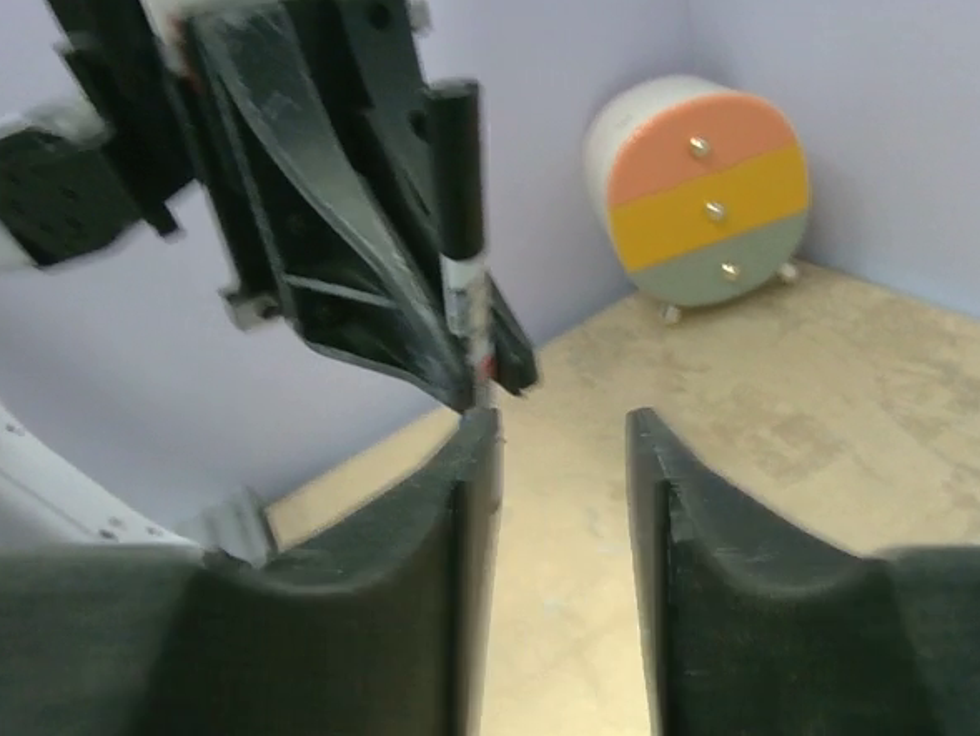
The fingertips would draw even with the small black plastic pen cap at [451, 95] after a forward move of 4.4 centimeters.
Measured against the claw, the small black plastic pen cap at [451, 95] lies left.
